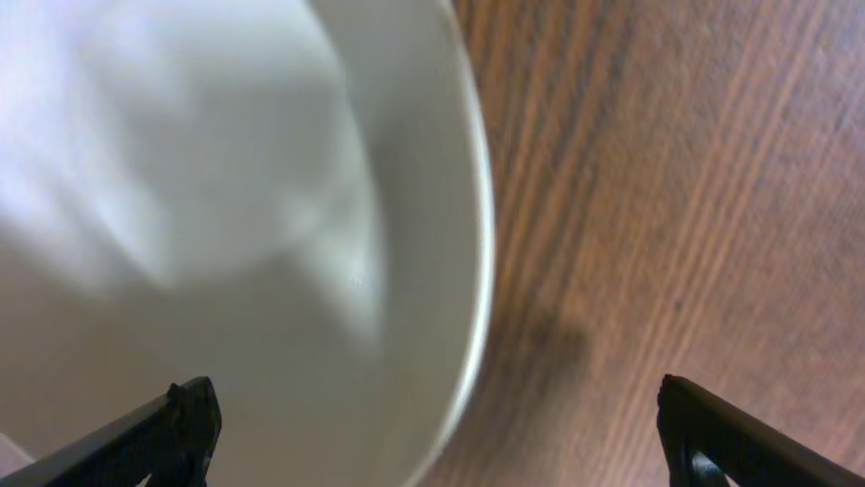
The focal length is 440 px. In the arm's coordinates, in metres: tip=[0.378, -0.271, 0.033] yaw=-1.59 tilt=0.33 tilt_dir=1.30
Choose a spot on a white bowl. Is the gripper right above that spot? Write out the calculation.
White bowl: pixel (248, 200)
Going straight down, the gripper lands at: (469, 319)
Error right in the picture ≈ -0.074 m
Error up in the picture ≈ 0.030 m
Picture right, in the arm's axes = (cos(yaw), sin(yaw)) = (cos(-1.59), sin(-1.59)) = (-0.019, -1.000)
Picture up, in the arm's axes = (-sin(yaw), cos(yaw)) = (1.000, -0.019)
Move = error right × picture right + error up × picture up = -0.074 × (-0.019, -1.000) + 0.030 × (1.000, -0.019) = (0.031, 0.073) m
Goal = tip + move = (0.378, -0.271) + (0.031, 0.073) = (0.409, -0.198) m
Length of the move = √(0.031² + 0.073²) = 0.079 m
Lined up (within 0.02 m)? 0.079 ≥ 0.02, so no
